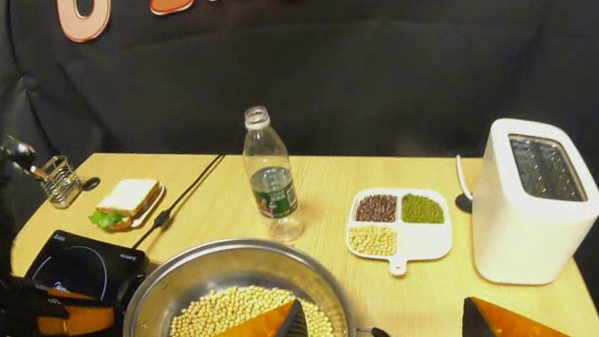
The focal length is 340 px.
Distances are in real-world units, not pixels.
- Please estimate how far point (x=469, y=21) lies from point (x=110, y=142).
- ~98.1 cm
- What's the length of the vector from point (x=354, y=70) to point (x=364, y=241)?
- ~39.3 cm
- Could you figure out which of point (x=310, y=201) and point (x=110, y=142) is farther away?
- point (x=110, y=142)
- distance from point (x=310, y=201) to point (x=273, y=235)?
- ~13.1 cm
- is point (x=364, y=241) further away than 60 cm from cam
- no
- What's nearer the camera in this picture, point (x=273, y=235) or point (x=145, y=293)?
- point (x=145, y=293)
